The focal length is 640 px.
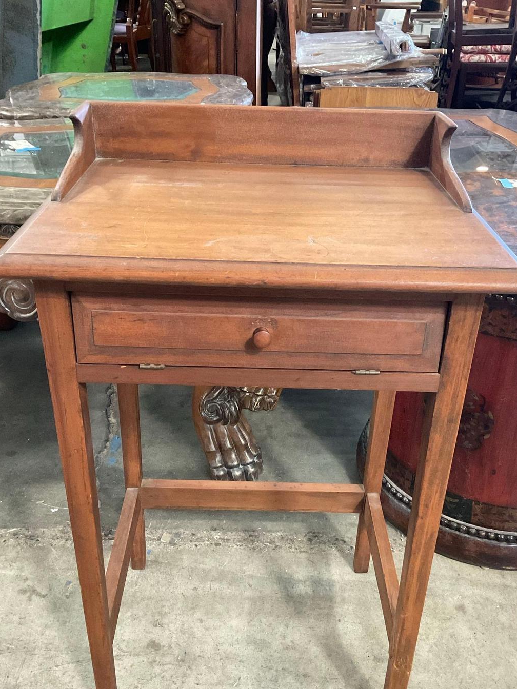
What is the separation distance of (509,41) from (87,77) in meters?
4.05

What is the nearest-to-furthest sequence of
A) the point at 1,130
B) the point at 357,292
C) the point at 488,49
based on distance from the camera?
1. the point at 357,292
2. the point at 1,130
3. the point at 488,49

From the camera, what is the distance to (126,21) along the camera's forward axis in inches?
284

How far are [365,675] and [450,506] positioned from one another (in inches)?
19.9

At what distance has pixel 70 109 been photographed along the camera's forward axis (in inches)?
83.4

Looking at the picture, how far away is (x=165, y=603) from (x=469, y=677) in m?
0.74

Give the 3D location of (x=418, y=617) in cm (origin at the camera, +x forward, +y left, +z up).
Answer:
(118, -30, -52)

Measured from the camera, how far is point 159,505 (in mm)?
1596

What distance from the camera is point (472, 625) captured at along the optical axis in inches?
60.4

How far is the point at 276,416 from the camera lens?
2372mm

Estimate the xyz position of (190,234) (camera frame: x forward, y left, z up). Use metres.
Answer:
(0.92, 0.10, 0.16)

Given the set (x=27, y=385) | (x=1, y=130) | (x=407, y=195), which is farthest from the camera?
(x=27, y=385)

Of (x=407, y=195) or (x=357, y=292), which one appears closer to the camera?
(x=357, y=292)

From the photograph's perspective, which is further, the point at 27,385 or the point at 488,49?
the point at 488,49

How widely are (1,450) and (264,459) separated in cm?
88

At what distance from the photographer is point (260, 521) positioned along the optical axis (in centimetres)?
186

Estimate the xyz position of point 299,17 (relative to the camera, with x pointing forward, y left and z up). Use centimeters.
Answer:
(571, -36, 287)

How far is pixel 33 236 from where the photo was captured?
0.89 m

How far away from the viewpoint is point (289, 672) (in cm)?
141

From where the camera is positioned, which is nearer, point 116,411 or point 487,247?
point 487,247

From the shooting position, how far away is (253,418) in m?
2.37

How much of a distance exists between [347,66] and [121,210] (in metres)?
2.72

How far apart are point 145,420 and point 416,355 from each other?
60.7 inches
